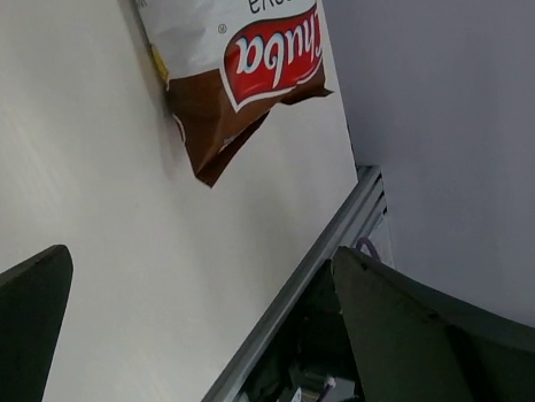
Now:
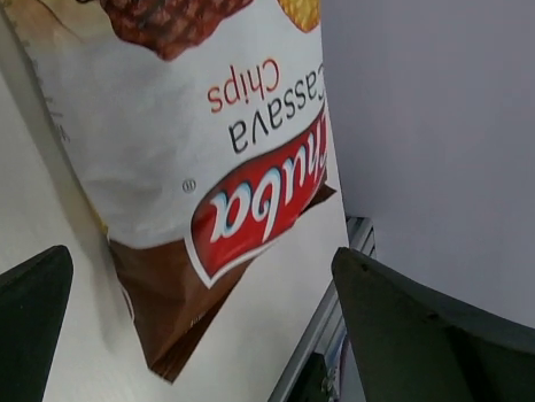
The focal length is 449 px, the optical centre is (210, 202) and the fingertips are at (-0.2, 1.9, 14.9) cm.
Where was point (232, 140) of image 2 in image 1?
[249, 3]
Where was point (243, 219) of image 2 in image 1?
[258, 64]
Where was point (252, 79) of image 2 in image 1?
out of view
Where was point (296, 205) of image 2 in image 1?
[297, 70]
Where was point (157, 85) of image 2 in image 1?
out of view
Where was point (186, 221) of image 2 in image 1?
[221, 55]
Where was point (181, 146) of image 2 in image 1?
[217, 1]
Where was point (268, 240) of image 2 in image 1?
[276, 88]
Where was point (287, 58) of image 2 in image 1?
out of view
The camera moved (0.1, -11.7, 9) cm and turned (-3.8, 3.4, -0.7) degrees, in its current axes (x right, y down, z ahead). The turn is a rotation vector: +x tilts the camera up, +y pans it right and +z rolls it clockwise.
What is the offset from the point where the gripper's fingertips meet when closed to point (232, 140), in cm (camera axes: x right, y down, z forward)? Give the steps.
Same point in image 1: (249, 3)
Lens distortion: small
With the camera's turn undone = (249, 3) rotated by (3.8, -3.4, 0.7) degrees = (226, -33)
Disparity in y = -33 - 140 = -173 px
Pixels from centre = -33 - 202 = -235 px
Depth = (focal length · move down - pixels from centre · move ahead) / disparity = (449 · (-11.7) - (-235) · 9) / (-173) = (-5253.3 - (-2115)) / (-173) = -3138.3 / (-173) = 18.1 cm
Right of the camera = (x - centre x) · depth / focal length = (232 - 210) · 18.1 / 449 = 0.9 cm
Down from the camera = (y - centre y) · depth / focal length = (140 - 202) · 18.1 / 449 = -2.5 cm
From the fingertips = (right, down, depth) - fingertips = (0.9, -2.5, 18.1) - (-0.2, 1.9, 14.9) = (1.1, -4.4, 3.2) cm
Would closing now pinch that exact spot? no
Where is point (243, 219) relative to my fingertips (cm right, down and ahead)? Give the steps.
Same point in image 1: (258, 64)
Lens distortion: small
With the camera's turn undone = (258, 64) rotated by (3.8, -3.4, 0.7) degrees = (234, 32)
Disparity in y = 32 - 219 = -187 px
Pixels from centre = 32 - 202 = -170 px
Depth = (focal length · move down - pixels from centre · move ahead) / disparity = (449 · (-11.7) - (-170) · 9) / (-187) = (-5253.3 - (-1530)) / (-187) = -3723.3 / (-187) = 19.9 cm
Right of the camera = (x - centre x) · depth / focal length = (243 - 210) · 19.9 / 449 = 1.5 cm
Down from the camera = (y - centre y) · depth / focal length = (219 - 202) · 19.9 / 449 = 0.8 cm
From the fingertips = (right, down, depth) - fingertips = (1.5, 0.8, 19.9) - (-0.2, 1.9, 14.9) = (1.7, -1.1, 5.0) cm
Would closing now pinch that exact spot? no
